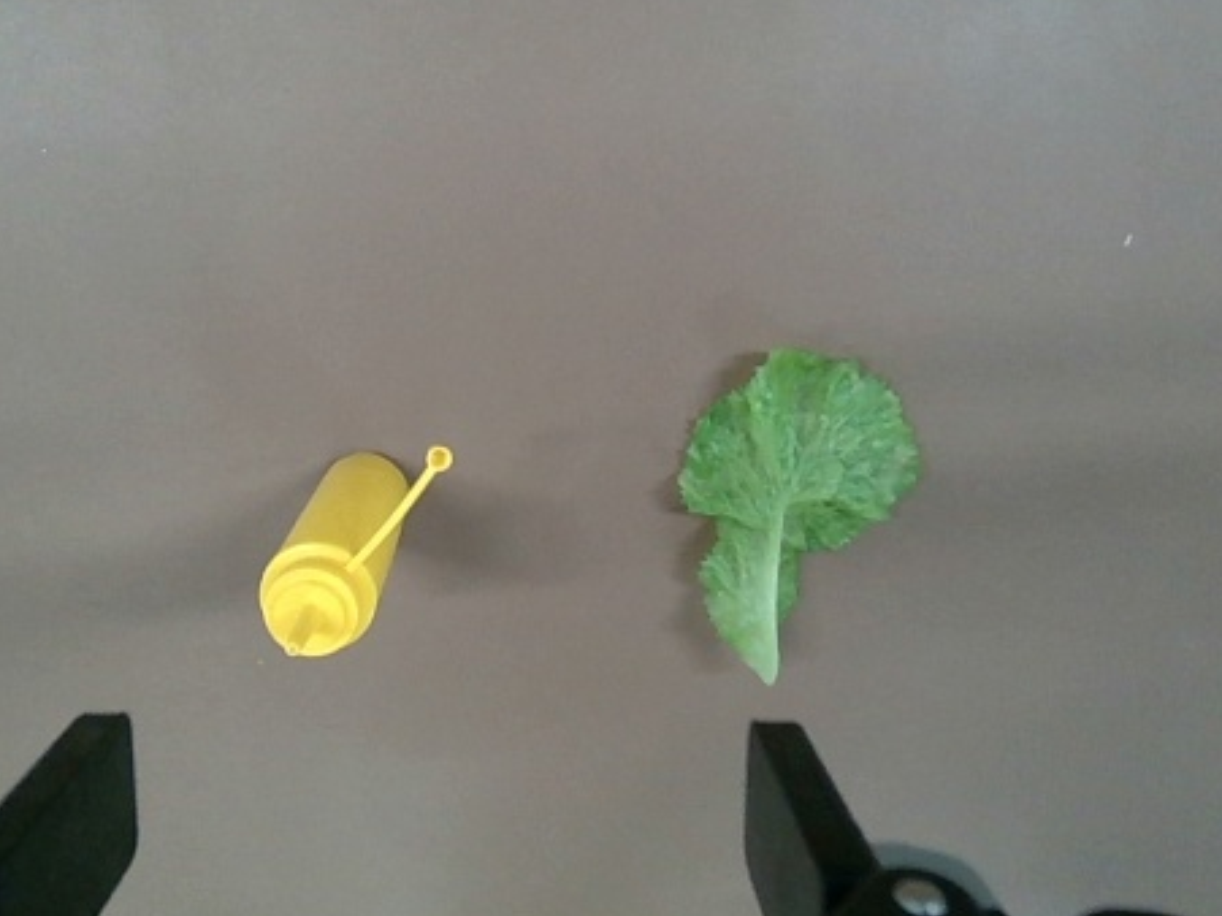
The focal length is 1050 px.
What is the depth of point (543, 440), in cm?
55.7
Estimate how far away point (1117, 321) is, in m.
0.55
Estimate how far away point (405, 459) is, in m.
0.56
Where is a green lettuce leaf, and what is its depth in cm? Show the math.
Pixel: (803, 456)
Edge pixels: (704, 595), (863, 372)
Size in pixels = √((863 - 704)² + (595 - 372)²) = 274 px
True size ≈ 14.3 cm
Depth = focal length × true size / size in pixels = 1050 × 14.3 / 274 = 54.8 cm
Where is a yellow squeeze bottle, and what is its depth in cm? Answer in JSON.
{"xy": [323, 584], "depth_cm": 41.4}
